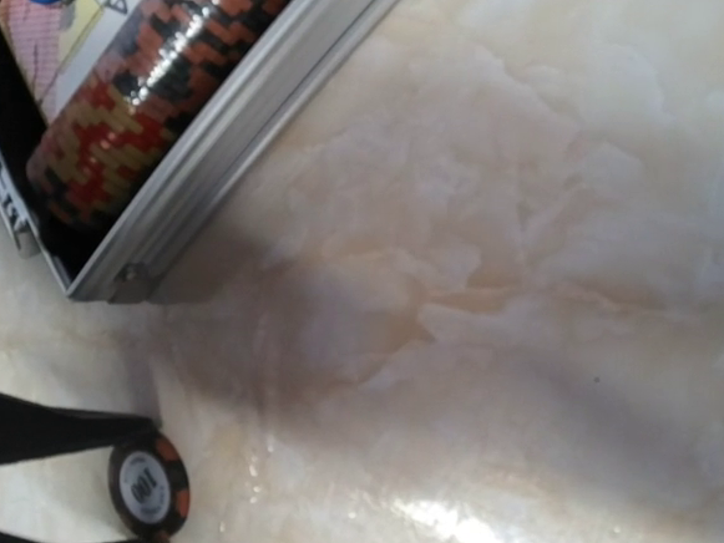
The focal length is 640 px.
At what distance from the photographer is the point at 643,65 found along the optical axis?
14.6 centimetres

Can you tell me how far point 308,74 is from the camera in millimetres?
180

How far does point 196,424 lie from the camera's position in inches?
8.13

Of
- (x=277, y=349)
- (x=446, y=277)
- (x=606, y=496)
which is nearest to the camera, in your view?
(x=606, y=496)

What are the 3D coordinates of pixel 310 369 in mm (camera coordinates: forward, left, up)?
(187, 15, -29)

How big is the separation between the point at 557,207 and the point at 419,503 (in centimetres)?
8.8

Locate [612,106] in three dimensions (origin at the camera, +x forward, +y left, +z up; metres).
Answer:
(0.149, -0.062, 0.041)

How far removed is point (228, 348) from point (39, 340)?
4.14 inches

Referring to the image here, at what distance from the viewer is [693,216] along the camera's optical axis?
5.48 inches

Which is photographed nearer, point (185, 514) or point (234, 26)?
point (234, 26)

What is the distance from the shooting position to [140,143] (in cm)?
17.9

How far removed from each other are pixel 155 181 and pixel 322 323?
2.49 inches

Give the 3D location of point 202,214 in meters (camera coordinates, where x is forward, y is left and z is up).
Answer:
(0.201, 0.051, 0.018)

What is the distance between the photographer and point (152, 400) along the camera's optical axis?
21.7 centimetres

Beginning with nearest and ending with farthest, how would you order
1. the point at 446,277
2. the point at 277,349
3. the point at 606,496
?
the point at 606,496
the point at 446,277
the point at 277,349

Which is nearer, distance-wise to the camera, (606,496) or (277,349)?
(606,496)

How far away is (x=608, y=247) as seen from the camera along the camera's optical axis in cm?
14.9

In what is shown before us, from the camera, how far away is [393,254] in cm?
17.6

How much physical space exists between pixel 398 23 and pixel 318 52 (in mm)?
26

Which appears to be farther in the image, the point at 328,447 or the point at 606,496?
the point at 328,447

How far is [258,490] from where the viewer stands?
0.636ft

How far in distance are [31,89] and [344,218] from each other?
139 millimetres

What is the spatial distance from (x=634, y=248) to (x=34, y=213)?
0.186 meters
